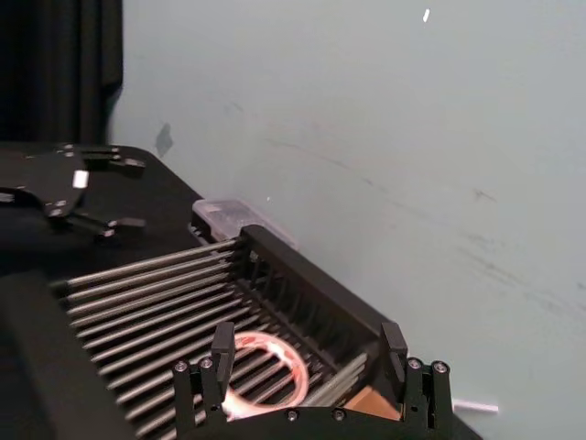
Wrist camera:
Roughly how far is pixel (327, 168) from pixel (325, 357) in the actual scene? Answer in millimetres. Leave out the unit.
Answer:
242
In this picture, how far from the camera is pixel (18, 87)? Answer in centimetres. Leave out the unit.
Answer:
89.6
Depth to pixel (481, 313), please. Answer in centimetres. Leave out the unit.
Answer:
36.5
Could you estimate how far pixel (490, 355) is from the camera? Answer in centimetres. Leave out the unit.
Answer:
36.3
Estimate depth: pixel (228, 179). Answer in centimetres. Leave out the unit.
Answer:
64.8
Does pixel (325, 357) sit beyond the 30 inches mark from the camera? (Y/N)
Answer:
N
